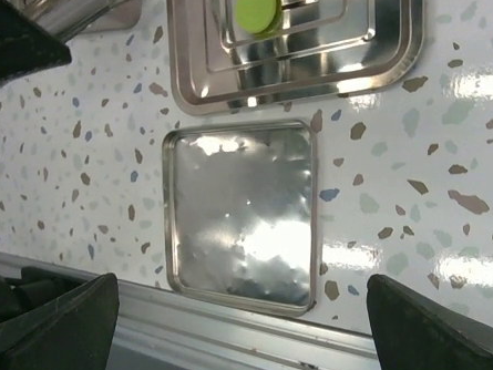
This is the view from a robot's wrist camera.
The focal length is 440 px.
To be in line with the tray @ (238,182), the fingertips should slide 0.6 cm to the left.
